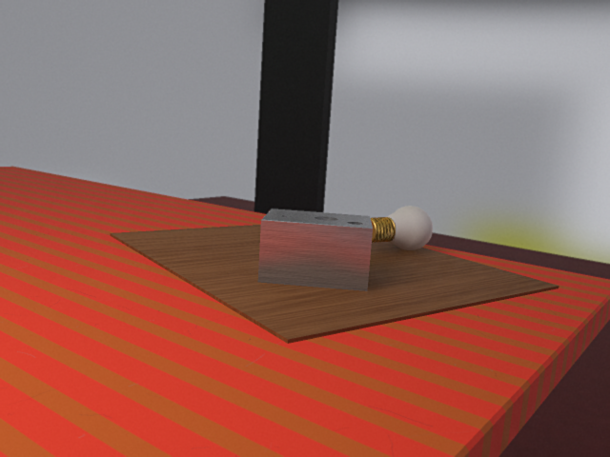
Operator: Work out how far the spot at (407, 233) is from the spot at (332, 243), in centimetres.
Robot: 16.6
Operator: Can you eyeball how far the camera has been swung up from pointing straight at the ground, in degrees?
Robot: 80
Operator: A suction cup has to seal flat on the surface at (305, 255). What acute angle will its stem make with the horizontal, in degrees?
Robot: 0
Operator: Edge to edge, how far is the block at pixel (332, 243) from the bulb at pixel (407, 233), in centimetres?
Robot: 7.1
